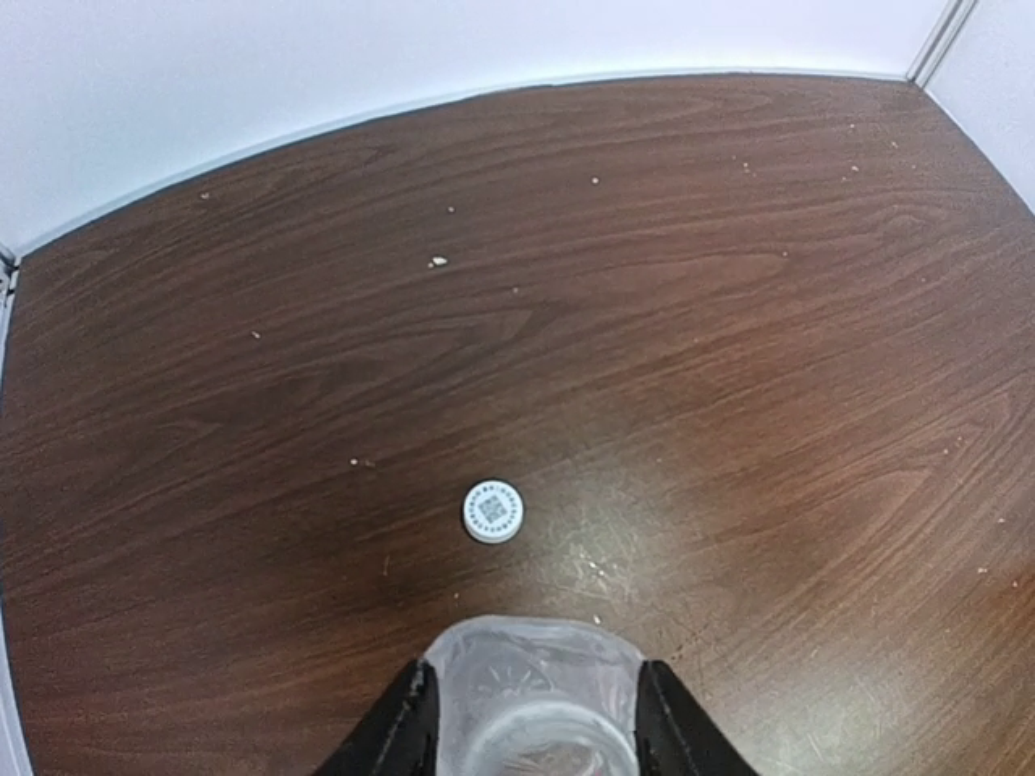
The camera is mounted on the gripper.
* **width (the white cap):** 0.031 m
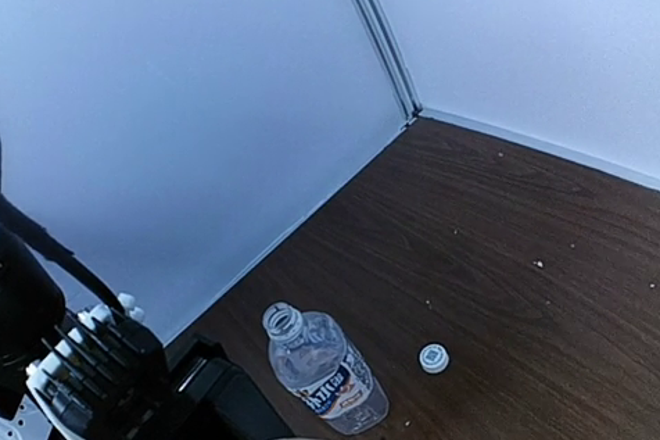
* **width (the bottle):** 0.067 m
